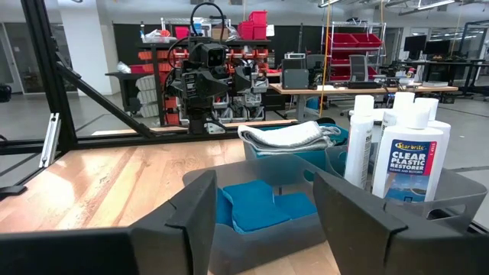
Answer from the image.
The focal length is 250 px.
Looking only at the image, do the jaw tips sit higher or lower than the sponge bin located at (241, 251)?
The jaw tips are higher in the image.
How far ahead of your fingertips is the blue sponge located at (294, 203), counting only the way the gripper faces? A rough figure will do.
About 21cm, forward only.
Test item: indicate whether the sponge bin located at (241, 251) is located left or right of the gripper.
Left!
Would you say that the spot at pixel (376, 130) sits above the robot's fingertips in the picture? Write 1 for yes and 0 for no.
1.
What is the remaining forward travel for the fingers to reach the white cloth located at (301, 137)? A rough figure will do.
Around 39cm forward.
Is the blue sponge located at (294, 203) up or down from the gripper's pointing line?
Go down.
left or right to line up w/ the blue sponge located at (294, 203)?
Right, as far as I can tell.
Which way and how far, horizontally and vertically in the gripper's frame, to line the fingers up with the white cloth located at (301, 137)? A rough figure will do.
Move 11cm to the right and 13cm down.
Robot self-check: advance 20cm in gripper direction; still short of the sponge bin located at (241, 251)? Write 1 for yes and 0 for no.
0
